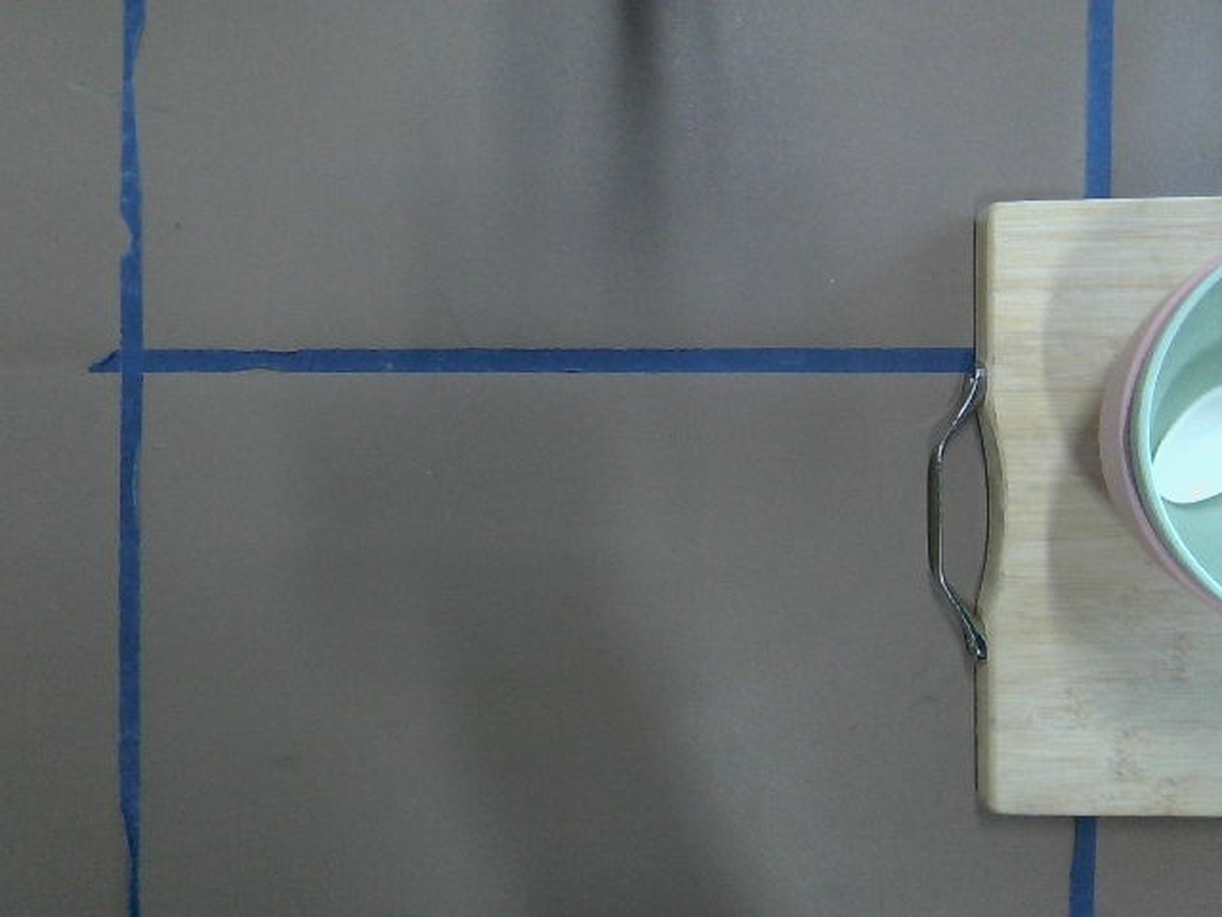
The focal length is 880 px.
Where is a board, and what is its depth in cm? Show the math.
Location: (1100, 677)
Edge pixels: (1098, 201), (1098, 814)
Size in the image = 814 − 201 = 613 px
Actual size ≈ 23.7 cm
Depth = focal length × actual size ÷ size in the image = 880 × 23.7 ÷ 613 = 34.0 cm
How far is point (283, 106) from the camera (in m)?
0.374
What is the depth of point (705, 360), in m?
0.364
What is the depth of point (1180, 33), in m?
0.350
